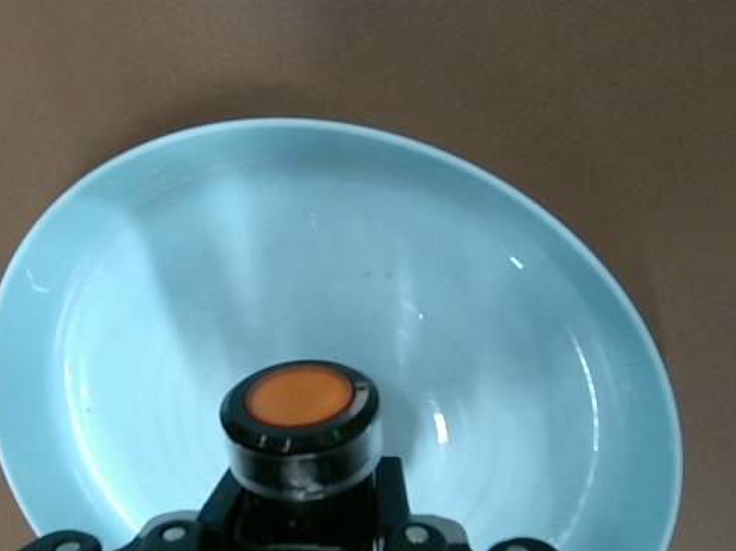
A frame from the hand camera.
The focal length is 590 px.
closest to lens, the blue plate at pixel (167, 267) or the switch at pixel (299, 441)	The switch
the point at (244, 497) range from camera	0.14 m
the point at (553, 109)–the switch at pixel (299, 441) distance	0.09 m
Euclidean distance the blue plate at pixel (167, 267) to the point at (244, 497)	0.06 m
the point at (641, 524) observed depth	0.15 m
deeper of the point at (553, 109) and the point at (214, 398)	The point at (214, 398)
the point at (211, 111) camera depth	0.14 m
